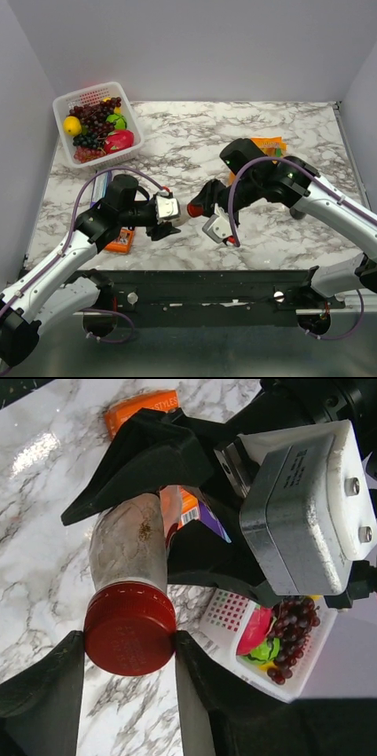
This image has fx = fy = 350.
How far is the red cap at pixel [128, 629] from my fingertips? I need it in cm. Around 1.3 cm.
